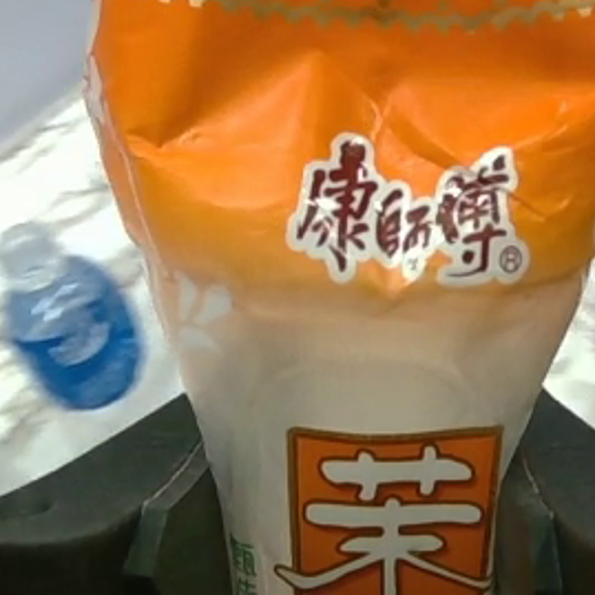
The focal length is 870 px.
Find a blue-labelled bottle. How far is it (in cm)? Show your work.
Position in the image: (71, 328)
Edges: (15, 349), (111, 281)
Size in pixels = √((111 − 15)² + (349 − 281)²) = 118 px
Real size ≈ 5.9 cm
Depth = focal length × real size / size in pixels = 870 × 5.9 / 118 = 43.5 cm
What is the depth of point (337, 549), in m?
0.084
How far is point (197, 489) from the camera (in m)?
0.081
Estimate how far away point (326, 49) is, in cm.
7.3
